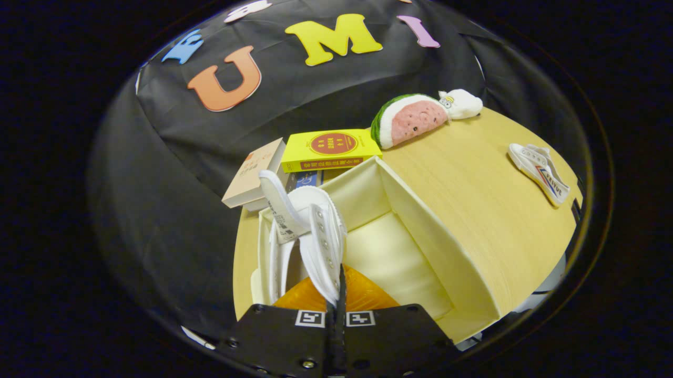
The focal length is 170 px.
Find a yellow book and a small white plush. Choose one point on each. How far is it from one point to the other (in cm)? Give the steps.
Yellow book: at (333, 148), depth ~ 44.0 cm
Small white plush: at (464, 105), depth ~ 40.0 cm
Gap in the image plane ~ 51.0 cm
Depth gap = 44.0 - 40.0 = 4.0 cm
Total distance = sqrt(gap in the image plane**2 + depth gap**2) = sqrt(51.0**2 + 4.0**2) = 51.2 cm
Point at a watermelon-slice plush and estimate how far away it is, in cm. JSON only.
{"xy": [412, 114], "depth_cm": 40.9}
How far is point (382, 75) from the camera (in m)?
0.556
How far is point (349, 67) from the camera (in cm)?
51.1
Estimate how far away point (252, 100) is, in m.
0.513
